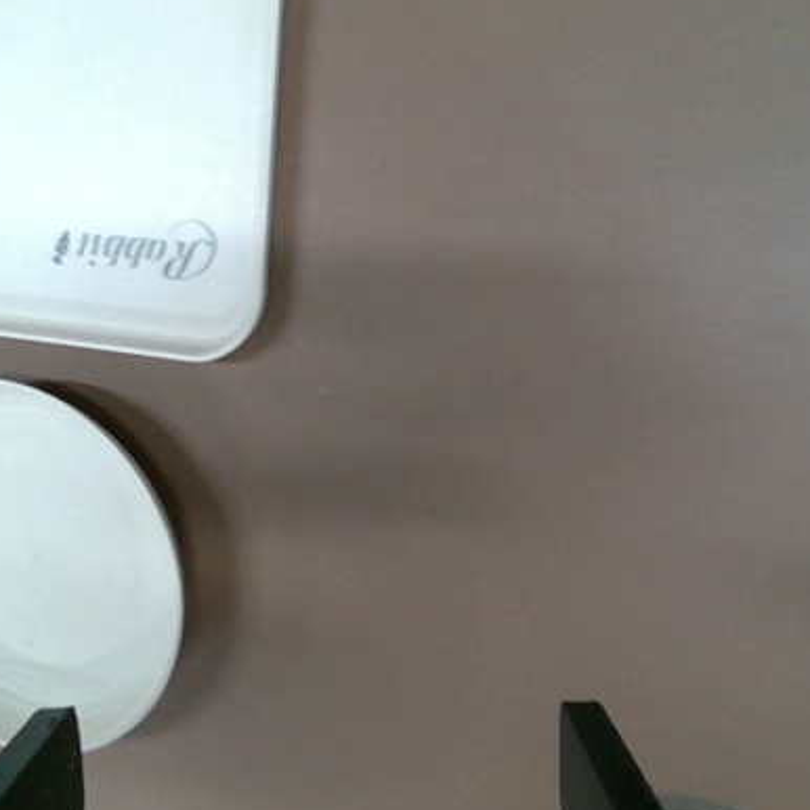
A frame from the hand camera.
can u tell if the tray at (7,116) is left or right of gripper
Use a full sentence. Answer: Relative to the end effector, the tray at (7,116) falls on the left.
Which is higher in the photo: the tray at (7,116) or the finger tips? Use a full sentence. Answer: The tray at (7,116) is higher in the photo.
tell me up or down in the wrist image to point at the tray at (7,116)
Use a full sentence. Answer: Seen from the hand camera, aiming at the tray at (7,116) calls for a shift up.
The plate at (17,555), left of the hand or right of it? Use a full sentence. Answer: To center on the plate at (17,555), the arm must translate left.
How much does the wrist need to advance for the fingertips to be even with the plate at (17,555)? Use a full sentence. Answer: The gripper's remaining advance to be level with the plate at (17,555) is 27.3 centimeters.
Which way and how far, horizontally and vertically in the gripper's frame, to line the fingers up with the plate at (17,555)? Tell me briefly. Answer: Move 18.0 centimeters to the left and 4.3 centimeters down.
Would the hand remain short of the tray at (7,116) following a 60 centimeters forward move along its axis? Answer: No
